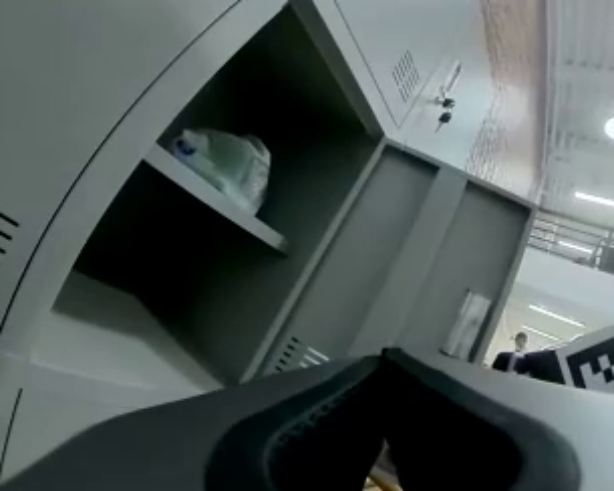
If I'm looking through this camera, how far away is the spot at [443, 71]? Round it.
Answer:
about 49 centimeters
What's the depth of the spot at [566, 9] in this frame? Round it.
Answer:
about 235 centimeters
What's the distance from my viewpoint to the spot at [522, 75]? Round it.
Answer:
about 221 centimeters
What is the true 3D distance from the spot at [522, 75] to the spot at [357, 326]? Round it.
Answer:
about 325 centimeters
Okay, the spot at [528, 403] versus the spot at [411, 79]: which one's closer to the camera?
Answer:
the spot at [528, 403]
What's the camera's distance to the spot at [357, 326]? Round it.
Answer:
about 39 centimeters
